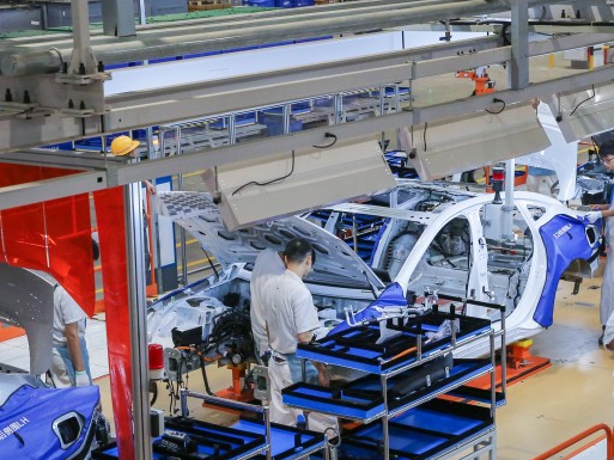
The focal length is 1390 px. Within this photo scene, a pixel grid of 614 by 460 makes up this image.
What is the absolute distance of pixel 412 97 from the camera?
6.10 m

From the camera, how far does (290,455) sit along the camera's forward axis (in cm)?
792

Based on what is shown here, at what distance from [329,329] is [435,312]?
1.11 metres

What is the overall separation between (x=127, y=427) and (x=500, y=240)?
19.6 feet

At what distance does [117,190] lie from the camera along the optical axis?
6765 millimetres

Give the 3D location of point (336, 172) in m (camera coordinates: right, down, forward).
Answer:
(0.13, -0.24, 5.95)

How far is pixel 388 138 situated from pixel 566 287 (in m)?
8.54

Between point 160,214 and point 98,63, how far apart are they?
22.8 ft

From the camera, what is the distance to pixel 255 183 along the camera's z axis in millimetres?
5651

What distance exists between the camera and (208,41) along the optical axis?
483 cm

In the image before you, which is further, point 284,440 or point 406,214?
point 406,214

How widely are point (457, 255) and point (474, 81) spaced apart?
74.1 inches

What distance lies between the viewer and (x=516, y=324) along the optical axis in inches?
450

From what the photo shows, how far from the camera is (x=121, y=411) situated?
721cm

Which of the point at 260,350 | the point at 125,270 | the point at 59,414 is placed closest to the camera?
the point at 125,270

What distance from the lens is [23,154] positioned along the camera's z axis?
19.7 feet

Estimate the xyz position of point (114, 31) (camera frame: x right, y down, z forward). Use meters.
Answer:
(-0.64, -0.66, 4.70)

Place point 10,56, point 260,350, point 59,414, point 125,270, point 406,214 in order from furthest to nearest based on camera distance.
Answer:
point 406,214 → point 260,350 → point 59,414 → point 125,270 → point 10,56

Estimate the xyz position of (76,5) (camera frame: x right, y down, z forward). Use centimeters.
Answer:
(-68, -66, 419)

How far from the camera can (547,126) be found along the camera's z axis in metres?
13.2

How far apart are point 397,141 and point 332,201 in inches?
20.3

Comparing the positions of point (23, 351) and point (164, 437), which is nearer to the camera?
point (164, 437)

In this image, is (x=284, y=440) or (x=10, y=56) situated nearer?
(x=10, y=56)
